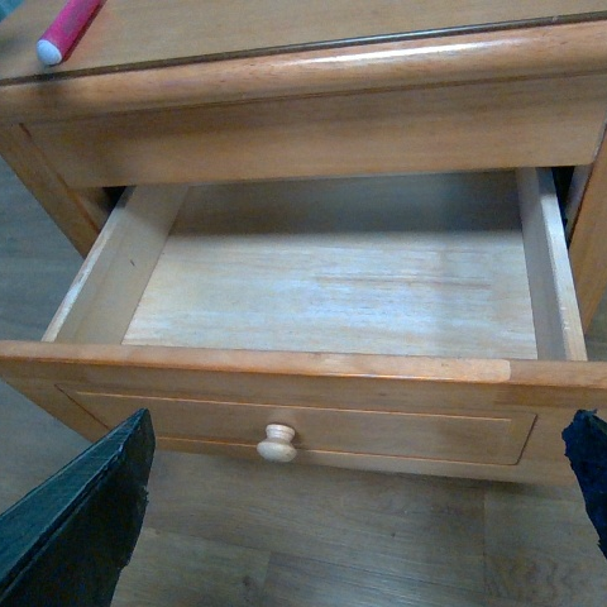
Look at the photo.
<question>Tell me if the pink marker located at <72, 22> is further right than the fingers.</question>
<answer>No</answer>
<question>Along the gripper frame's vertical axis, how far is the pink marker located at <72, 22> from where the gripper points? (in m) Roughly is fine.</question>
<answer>It's 0.07 m up.</answer>
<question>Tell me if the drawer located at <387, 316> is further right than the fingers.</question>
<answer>Yes</answer>
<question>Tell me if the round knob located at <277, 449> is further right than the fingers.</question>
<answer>No</answer>
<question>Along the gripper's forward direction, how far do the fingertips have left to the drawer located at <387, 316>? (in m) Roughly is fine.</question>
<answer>0.27 m from the fingertips.</answer>
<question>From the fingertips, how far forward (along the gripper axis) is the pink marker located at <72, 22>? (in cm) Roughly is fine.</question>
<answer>Around 31 cm to go.</answer>
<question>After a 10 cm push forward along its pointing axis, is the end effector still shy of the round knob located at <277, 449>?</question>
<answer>Yes</answer>
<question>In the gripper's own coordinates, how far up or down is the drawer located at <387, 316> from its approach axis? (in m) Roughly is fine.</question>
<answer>Shift 0.14 m down.</answer>
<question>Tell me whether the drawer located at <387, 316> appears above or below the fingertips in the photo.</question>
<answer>The drawer located at <387, 316> appears above the fingertips in the photo.</answer>
